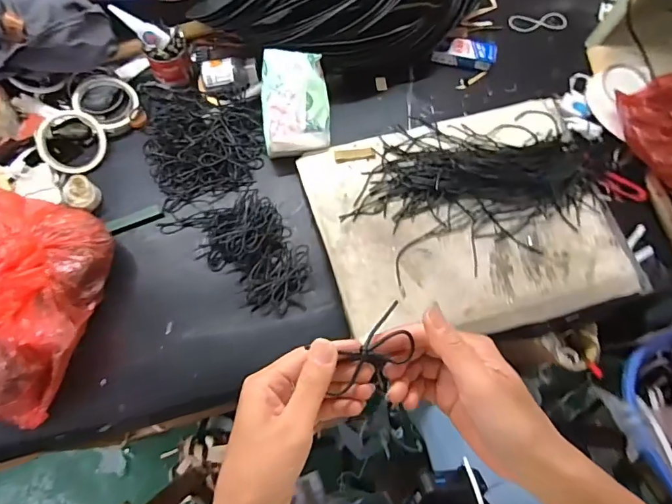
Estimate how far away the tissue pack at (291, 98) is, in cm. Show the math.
Edges: (287, 51), (296, 157)
Physical size ≈ 15.7 cm
Size in pixels = sqrt((296 - 287)^2 + (157 - 51)^2) = 106 px
Focal length ≈ 450 px
Distance = focal length * physical size / size in pixels = 450 * 15.7 / 106 = 66.7 cm
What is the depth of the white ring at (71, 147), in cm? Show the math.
Edges: (34, 142), (108, 142)
Physical size ≈ 11.0 cm
Size in pixels = 108 - 34 = 74 px
Distance = focal length * physical size / size in pixels = 450 * 11.0 / 74 = 66.9 cm
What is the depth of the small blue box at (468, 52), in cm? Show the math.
Edges: (435, 50), (497, 59)
Physical size ≈ 10.6 cm
Size in pixels = sqrt((497 - 435)^2 + (59 - 50)^2) = 63 px
Distance = focal length * physical size / size in pixels = 450 * 10.6 / 63 = 75.7 cm
